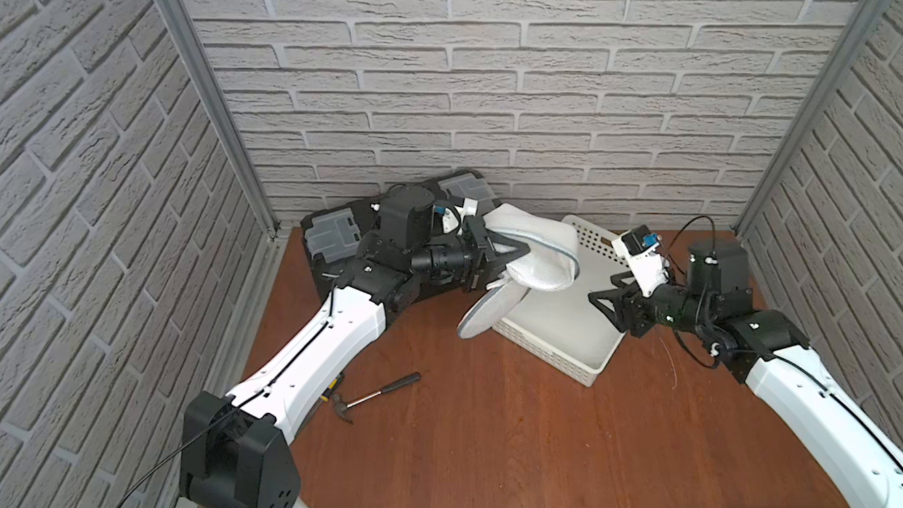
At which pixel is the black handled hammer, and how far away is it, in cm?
(340, 403), 92.7 cm
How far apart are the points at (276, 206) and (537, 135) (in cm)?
66.2
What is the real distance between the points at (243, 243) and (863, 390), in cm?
128.7
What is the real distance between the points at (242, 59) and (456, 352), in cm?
70.0
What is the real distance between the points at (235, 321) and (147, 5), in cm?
61.8
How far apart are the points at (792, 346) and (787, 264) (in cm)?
66.8
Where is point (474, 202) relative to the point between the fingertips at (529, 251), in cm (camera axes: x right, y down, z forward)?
-8.2, -7.6, 2.6
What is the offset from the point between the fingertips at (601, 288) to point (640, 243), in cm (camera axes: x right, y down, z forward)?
2.3, -6.3, -12.2
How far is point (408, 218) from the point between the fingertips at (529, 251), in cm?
21.7
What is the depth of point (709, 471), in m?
0.86
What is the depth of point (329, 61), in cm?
94.3
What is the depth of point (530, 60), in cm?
94.1
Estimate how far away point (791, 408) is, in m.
0.50
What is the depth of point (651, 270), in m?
0.67
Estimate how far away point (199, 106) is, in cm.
96.6
